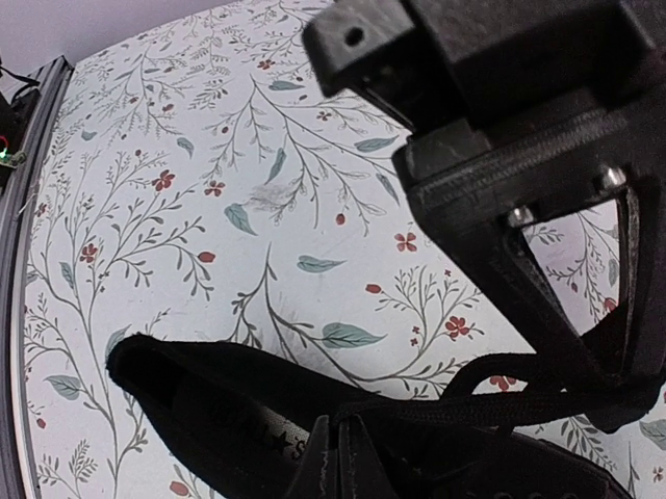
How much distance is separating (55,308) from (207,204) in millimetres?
132

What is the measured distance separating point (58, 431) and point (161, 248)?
13.6 cm

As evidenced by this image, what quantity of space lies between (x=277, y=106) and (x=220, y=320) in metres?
0.183

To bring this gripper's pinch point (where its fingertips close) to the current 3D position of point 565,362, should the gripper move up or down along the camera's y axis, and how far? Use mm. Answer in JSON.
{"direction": "up", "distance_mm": 26}

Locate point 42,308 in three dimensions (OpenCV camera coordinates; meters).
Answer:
(-0.204, 0.042, 0.187)

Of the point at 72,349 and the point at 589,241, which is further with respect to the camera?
the point at 589,241

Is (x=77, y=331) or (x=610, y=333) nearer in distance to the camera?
(x=610, y=333)

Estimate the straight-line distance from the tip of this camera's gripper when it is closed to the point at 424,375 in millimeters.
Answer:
85

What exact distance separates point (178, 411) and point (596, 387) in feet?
0.503

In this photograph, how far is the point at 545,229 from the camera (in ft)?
0.680

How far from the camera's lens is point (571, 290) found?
0.601 feet

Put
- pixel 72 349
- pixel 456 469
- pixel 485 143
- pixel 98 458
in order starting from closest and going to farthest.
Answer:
pixel 485 143 < pixel 456 469 < pixel 98 458 < pixel 72 349

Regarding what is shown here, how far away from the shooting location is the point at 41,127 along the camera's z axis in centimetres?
30.0

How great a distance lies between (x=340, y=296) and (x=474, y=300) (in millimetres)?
74

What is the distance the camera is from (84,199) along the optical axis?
23.6 centimetres

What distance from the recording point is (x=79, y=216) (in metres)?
0.227

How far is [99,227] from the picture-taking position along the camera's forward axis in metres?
0.220

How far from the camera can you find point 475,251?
0.223ft

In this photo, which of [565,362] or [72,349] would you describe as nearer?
[565,362]

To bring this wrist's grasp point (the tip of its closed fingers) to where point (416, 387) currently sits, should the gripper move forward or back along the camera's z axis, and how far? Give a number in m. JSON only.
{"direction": "forward", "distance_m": 0.069}

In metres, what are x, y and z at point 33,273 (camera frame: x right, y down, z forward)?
(-0.227, 0.020, 0.201)

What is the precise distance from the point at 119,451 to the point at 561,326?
0.204m

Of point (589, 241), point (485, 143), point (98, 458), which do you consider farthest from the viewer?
point (589, 241)

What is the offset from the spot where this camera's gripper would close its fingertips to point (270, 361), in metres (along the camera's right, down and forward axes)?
(-0.026, -0.009, 0.038)

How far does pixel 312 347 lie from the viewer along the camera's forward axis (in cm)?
17.5

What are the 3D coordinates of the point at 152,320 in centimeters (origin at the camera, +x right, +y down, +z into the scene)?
(-10.5, 4.2, 18.4)

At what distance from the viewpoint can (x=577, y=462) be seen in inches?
4.29
